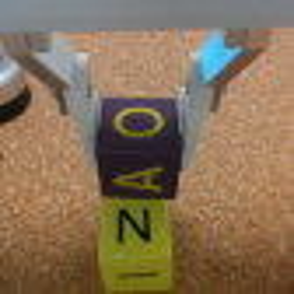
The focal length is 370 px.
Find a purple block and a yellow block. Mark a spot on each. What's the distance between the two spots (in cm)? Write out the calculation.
Purple block: at (138, 148), depth ≈ 17.5 cm
Yellow block: at (134, 236), depth ≈ 17.6 cm
Difference across the image ≈ 4.2 cm
Depth difference = 17.6 - 17.5 = 0.1 cm
Total distance = sqrt(difference across the image^2 + depth difference^2) = sqrt(4.2^2 + 0.1^2) = 4.2 cm
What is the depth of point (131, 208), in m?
0.19
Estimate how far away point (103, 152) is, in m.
0.17
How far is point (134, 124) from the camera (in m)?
0.18
